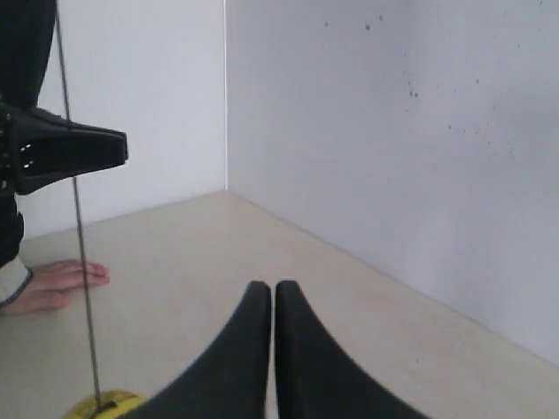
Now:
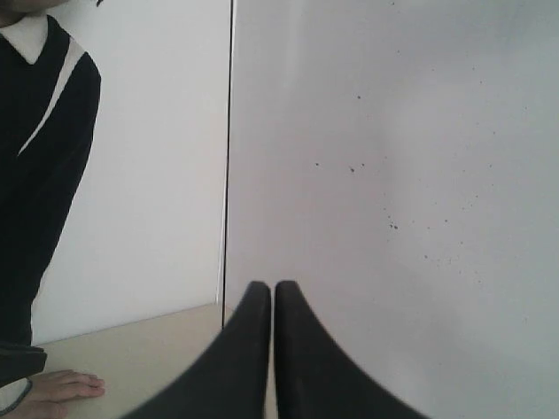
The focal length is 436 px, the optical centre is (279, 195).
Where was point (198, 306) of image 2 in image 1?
[207, 194]
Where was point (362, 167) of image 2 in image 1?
[378, 25]
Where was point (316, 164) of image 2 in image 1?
[324, 26]
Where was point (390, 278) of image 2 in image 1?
[407, 154]
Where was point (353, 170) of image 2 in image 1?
[368, 27]
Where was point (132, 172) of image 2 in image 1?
[113, 48]
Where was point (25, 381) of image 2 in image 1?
[25, 271]
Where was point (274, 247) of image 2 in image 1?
[280, 129]
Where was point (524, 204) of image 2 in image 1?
out of view
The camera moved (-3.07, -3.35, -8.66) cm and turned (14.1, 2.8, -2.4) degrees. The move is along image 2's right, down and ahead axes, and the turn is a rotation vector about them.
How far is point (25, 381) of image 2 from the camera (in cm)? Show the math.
In image 1: (25, 271)
Lens distortion: small
Corrected for the turn = (25, 271) rotated by (-14.1, -2.8, 2.4) degrees = (-31, 381)
Disparity in x = -31 - 25 = -56 px
Pixels from centre = -31 - 279 = -310 px
Depth = (focal length × move right - pixels from centre × move ahead) / disparity = (436 × (-3.07) - (-310) × (-8.66)) / (-56) = (-1338.52 - 2684.6) / (-56) = -4023.12 / (-56) = 71.8 cm
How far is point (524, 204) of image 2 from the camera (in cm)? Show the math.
In image 1: out of view, so can't triangulate
Depth by eye ≈ 65.6 cm
